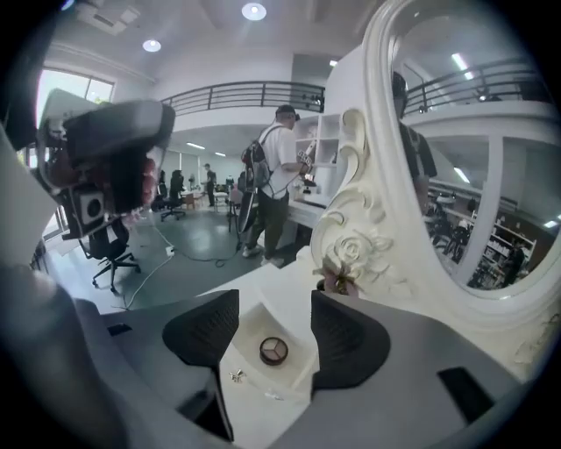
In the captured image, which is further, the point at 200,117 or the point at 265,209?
the point at 200,117

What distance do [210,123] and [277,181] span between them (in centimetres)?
325.2

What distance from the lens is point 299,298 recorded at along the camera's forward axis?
22.2 cm

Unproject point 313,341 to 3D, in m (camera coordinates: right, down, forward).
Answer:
(0.050, 0.166, 0.149)

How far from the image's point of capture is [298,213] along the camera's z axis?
4.928ft

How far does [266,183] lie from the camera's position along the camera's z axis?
4.034 ft

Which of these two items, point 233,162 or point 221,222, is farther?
point 233,162

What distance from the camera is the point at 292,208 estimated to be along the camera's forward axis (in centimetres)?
155.3

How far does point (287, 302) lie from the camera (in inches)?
8.37

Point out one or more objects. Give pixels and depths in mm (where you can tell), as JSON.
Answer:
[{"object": "drawer floor", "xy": [254, 326], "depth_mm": 209}, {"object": "backpack", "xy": [258, 169], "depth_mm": 1148}, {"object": "compact", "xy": [273, 351]}]

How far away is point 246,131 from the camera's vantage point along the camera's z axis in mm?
3182

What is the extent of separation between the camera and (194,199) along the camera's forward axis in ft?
12.027

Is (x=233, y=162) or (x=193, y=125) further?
(x=233, y=162)

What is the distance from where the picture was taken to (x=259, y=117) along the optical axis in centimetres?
282.5

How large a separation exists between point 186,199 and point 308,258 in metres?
4.289

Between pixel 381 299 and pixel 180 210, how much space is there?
14.257ft

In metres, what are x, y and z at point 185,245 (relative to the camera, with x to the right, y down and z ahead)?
(-1.477, 0.339, 1.841)

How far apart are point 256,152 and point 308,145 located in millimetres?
854
